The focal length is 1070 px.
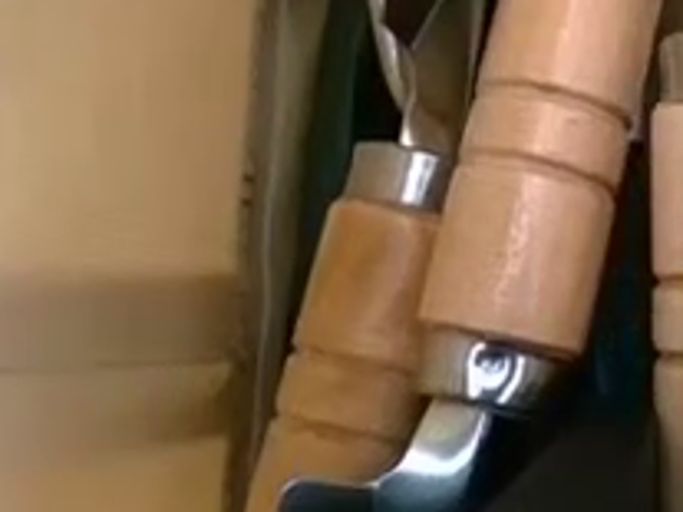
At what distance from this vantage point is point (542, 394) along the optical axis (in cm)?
9.8

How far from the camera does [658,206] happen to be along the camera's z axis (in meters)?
0.095

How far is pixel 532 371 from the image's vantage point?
9.8 centimetres

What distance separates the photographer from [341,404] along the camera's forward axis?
0.339ft

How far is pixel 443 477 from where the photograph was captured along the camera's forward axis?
0.322 ft

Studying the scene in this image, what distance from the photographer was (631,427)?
9.0 centimetres

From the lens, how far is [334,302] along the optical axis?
10.6 cm

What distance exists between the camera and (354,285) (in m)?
0.106

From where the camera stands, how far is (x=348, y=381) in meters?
0.104
